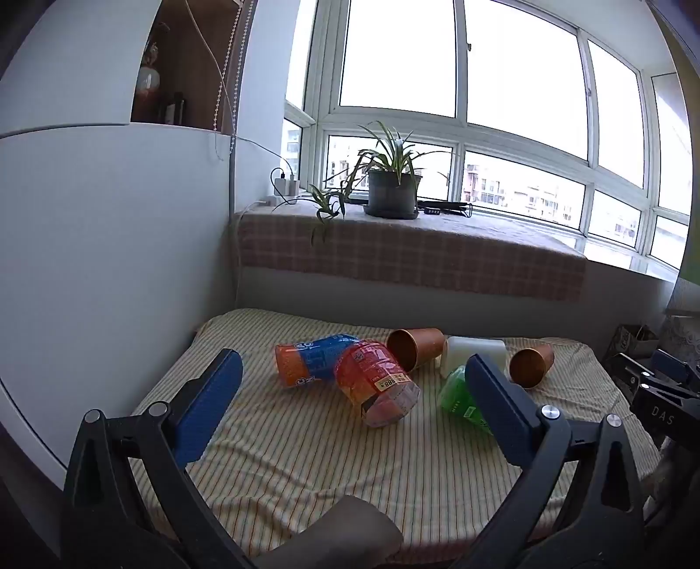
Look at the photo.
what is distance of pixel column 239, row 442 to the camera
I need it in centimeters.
25.9 cm
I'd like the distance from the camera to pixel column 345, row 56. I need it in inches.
40.8 in
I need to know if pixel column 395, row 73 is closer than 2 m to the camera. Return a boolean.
true
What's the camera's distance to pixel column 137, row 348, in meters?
0.340 m
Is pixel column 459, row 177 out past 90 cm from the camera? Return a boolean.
true
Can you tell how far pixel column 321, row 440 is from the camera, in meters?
0.284 m
